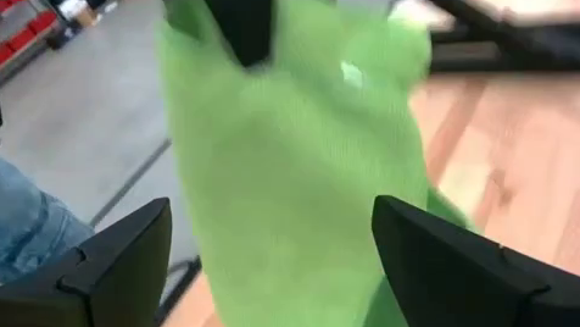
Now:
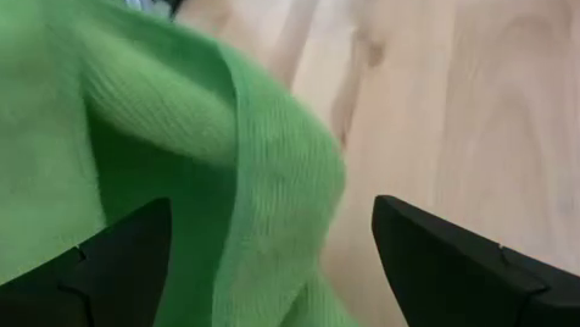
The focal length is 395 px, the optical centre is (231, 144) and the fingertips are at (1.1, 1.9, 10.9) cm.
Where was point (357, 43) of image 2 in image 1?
[491, 182]
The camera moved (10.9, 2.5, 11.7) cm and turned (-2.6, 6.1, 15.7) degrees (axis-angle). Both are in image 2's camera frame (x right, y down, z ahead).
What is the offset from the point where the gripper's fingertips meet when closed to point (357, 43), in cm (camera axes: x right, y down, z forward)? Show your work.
In image 1: (491, 182)
Lens distortion: small
Without the rotation = (491, 182) rotated by (2.6, -6.1, -15.7) degrees = (433, 101)
Shift in x = 433 - 357 = 76 px
Pixels from centre = 433 - 231 = 202 px
Depth = (focal length × move right - pixels from centre × move ahead) / shift = (395 × 10.9 - 202 × 11.7) / 76 = (4305.5 - 2363.4) / 76 = 1942.1 / 76 = 25.6 cm
Right of the camera = (x - centre x) × depth / focal length = (357 - 231) × 25.6 / 395 = 8.2 cm
Down from the camera = (y - centre y) × depth / focal length = (43 - 144) × 25.6 / 395 = -6.5 cm
Offset = (right, down, depth) - fingertips = (8.2, -6.5, 25.6) - (1.1, 1.9, 10.9) = (7.1, -8.4, 14.7) cm
Between the fingers? no
